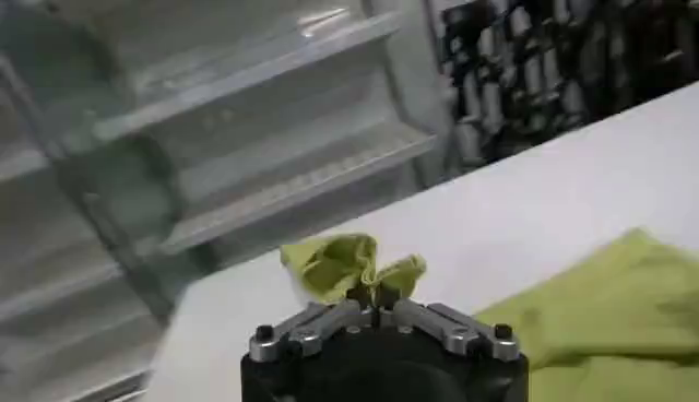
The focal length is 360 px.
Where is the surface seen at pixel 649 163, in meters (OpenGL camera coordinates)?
(0.425, 0.060, -0.509)

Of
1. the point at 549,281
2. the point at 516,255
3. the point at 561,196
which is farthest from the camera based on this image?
the point at 561,196

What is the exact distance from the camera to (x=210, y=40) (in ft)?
4.103

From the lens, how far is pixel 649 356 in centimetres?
28.5

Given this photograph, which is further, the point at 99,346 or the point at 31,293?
the point at 99,346

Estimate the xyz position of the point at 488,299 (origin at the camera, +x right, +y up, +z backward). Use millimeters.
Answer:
(148, -101, -385)

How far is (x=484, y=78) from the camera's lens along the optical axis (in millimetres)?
1161

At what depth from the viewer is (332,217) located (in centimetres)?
150.7

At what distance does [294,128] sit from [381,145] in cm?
37.4

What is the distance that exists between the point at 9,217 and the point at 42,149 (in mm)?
695

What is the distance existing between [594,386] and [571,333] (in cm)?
5.1

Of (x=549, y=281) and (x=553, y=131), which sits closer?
(x=549, y=281)

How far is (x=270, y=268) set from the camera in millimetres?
604

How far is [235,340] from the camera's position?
0.466 meters

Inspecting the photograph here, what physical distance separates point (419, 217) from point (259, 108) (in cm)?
95.2

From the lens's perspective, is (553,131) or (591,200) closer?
(591,200)

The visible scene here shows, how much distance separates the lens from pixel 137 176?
1172mm

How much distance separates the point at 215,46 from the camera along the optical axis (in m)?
1.260

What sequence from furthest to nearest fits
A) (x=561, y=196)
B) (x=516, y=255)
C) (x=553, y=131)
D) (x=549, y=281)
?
1. (x=553, y=131)
2. (x=561, y=196)
3. (x=516, y=255)
4. (x=549, y=281)

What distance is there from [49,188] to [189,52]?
0.699 metres

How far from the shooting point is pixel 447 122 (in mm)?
1010

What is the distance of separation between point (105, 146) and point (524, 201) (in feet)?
3.692

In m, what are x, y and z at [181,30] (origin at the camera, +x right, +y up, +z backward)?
(-0.576, 0.599, -1.222)
